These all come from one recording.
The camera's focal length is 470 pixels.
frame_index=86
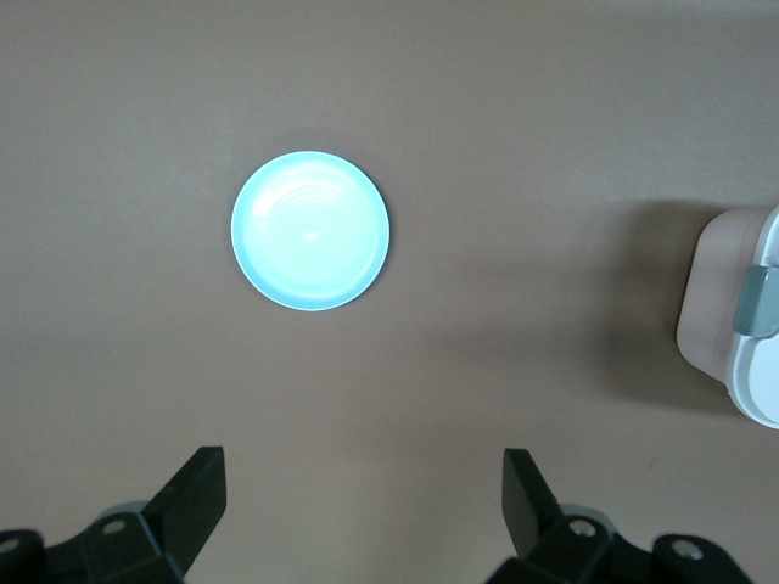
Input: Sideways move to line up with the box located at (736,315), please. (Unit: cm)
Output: right by 32.9
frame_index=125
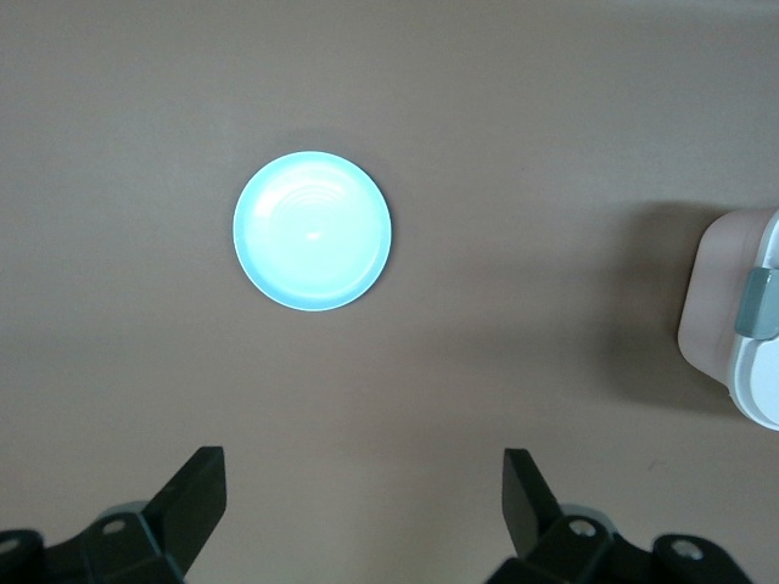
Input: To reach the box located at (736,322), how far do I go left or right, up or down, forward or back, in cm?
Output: right by 33.1, then up by 1.4, then forward by 27.7
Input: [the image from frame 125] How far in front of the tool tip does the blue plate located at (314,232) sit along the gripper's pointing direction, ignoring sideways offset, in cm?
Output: 41.2
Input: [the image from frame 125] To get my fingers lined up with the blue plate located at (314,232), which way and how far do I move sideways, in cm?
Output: left by 8.5
